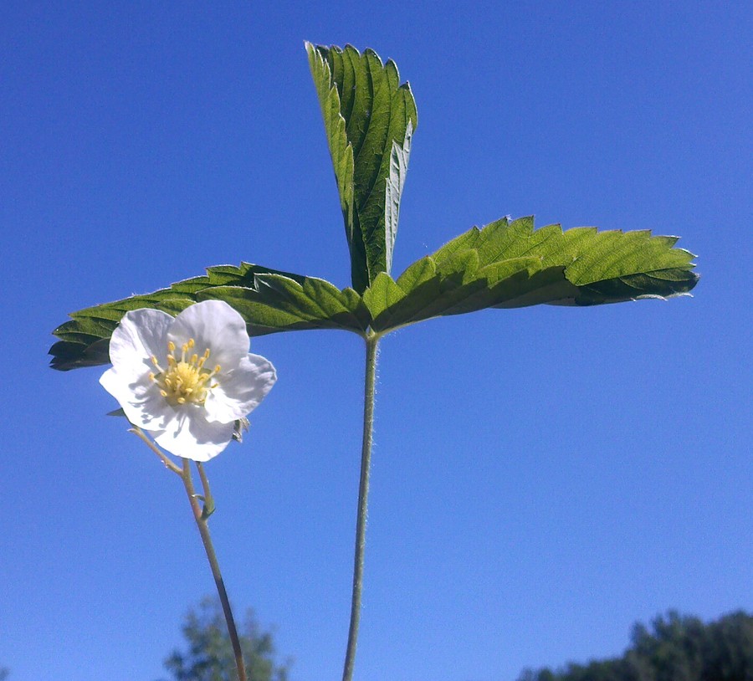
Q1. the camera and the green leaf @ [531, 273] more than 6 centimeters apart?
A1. Yes

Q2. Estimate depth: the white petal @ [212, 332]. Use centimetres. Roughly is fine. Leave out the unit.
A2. 13

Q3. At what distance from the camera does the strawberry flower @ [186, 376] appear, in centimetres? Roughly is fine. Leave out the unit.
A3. 13

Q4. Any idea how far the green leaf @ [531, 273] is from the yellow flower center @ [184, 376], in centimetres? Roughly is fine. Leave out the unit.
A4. 4

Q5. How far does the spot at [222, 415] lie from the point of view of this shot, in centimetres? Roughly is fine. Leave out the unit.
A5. 13

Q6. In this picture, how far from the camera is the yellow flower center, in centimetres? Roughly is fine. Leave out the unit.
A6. 13

